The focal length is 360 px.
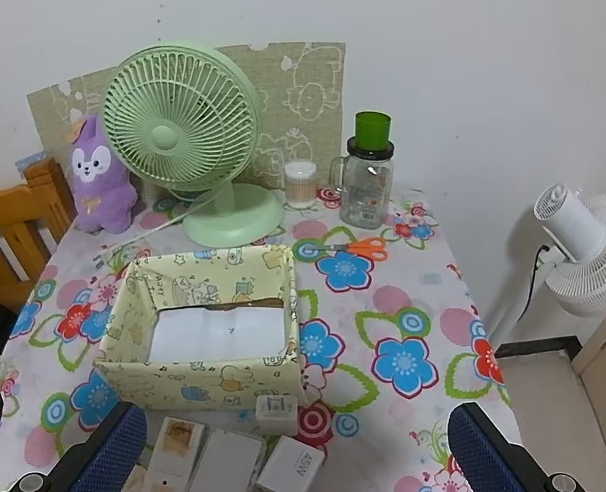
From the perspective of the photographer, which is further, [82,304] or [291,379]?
[82,304]

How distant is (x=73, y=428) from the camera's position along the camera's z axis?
13.04 inches

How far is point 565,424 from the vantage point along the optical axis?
0.985 metres

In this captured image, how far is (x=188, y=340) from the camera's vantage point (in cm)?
43.1

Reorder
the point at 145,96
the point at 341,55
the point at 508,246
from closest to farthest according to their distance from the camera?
1. the point at 145,96
2. the point at 341,55
3. the point at 508,246

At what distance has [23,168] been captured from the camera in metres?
0.623

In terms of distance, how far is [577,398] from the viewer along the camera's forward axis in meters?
1.057

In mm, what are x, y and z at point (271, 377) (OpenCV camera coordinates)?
(-29, 118, 311)

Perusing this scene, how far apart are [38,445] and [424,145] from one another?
808mm

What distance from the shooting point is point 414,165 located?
706 millimetres

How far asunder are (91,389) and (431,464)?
415 millimetres

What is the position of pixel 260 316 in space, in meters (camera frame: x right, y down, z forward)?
(-0.055, 0.091, 0.459)

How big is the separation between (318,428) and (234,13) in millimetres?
614

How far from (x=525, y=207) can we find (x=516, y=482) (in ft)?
2.881

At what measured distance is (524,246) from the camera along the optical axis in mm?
846

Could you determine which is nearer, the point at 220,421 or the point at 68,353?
the point at 220,421

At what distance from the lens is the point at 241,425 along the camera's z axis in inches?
13.85

